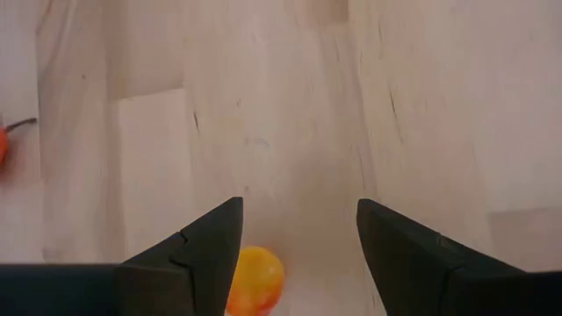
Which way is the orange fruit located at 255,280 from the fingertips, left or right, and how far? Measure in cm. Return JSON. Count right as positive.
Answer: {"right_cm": -2.0}
